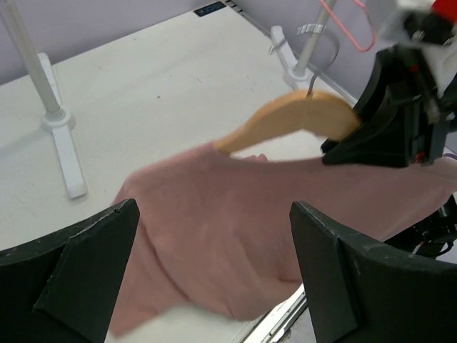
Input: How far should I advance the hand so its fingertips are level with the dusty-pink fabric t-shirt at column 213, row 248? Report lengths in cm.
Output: 9.6 cm
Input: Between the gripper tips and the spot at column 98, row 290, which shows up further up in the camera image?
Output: the gripper tips
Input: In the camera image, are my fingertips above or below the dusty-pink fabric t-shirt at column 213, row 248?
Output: above
